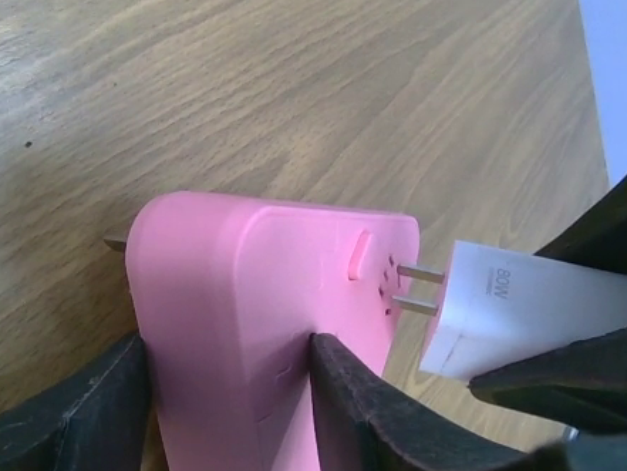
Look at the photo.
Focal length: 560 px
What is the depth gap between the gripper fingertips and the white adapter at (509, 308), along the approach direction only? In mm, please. 16
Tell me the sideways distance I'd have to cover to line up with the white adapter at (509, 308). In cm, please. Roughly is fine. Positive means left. -8
